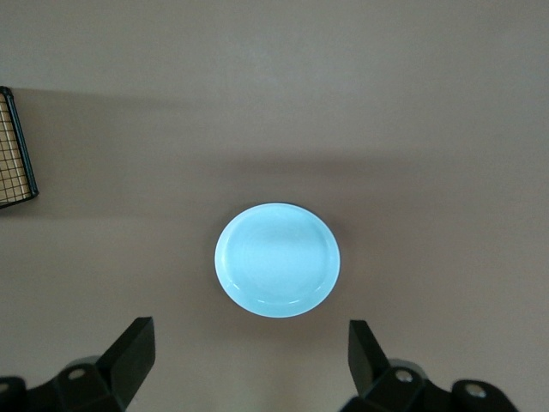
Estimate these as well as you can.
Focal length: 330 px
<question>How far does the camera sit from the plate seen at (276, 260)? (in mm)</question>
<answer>Looks like 508 millimetres.</answer>
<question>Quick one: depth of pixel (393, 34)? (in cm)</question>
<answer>Maybe 41.8 centimetres.</answer>
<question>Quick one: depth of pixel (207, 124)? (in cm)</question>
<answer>Depth: 45.9 centimetres.</answer>
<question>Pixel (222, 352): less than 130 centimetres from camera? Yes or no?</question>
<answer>yes</answer>
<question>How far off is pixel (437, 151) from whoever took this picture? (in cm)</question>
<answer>I'd estimate 45.4 centimetres.</answer>
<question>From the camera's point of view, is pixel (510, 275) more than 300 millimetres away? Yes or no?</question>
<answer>yes</answer>
